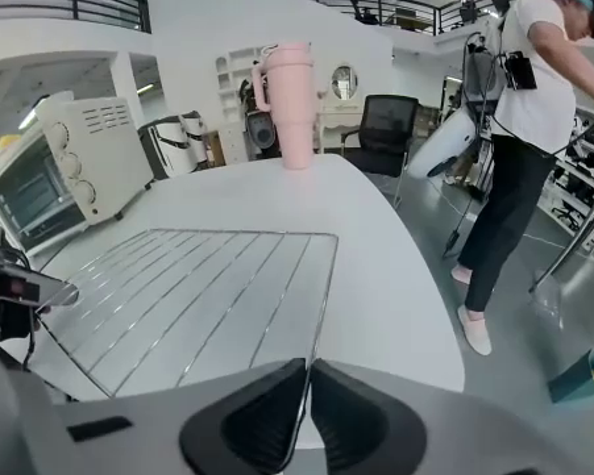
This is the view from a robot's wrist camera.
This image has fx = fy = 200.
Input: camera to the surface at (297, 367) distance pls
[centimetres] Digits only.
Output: 8.9
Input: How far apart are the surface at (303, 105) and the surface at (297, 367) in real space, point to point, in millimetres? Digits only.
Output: 424
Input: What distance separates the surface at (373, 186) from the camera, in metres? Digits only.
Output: 0.330
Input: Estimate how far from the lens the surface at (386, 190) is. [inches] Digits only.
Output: 78.5
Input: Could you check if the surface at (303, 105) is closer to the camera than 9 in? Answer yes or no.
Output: No
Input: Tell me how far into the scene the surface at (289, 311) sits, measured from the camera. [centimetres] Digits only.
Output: 15.1
